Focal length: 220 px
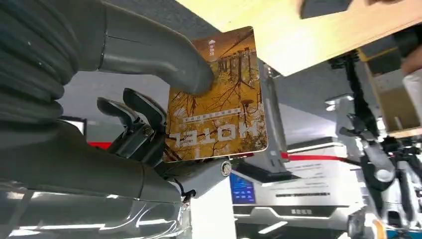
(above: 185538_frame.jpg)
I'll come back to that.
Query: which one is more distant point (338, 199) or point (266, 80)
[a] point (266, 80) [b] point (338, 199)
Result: b
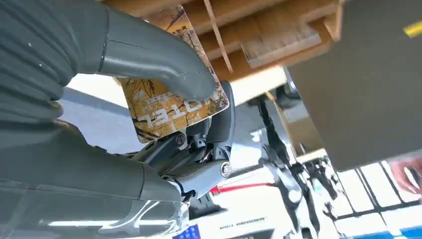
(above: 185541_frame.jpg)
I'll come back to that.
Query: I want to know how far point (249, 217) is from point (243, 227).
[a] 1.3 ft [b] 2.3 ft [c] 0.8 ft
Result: a
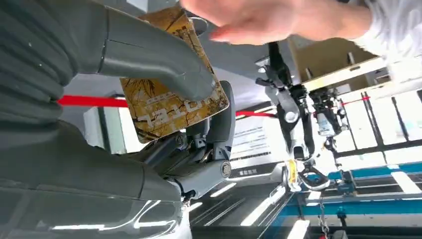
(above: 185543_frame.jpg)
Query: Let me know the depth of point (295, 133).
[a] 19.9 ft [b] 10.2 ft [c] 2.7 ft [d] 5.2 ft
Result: d
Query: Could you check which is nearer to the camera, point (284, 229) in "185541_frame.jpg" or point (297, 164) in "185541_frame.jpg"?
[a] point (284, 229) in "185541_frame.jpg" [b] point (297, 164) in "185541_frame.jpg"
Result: b
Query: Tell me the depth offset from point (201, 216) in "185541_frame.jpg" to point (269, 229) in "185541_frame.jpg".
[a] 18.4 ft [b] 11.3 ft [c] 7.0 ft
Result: a
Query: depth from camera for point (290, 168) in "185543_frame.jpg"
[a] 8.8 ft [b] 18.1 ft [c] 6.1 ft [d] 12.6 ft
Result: c
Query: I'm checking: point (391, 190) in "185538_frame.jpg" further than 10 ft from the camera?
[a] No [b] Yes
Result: a
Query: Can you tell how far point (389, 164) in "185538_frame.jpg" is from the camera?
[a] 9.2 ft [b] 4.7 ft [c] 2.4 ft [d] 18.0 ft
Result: b
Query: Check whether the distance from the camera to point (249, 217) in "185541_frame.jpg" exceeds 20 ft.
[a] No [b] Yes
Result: b
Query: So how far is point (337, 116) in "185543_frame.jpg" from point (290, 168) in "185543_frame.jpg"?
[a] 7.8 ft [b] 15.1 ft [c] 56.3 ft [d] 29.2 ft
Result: a
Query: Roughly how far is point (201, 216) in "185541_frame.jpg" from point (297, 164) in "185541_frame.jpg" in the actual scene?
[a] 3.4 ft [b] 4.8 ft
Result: a
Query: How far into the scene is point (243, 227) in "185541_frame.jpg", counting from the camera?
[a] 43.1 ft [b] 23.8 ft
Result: b
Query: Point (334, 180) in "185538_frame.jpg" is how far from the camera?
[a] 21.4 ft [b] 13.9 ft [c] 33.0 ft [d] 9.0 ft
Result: a
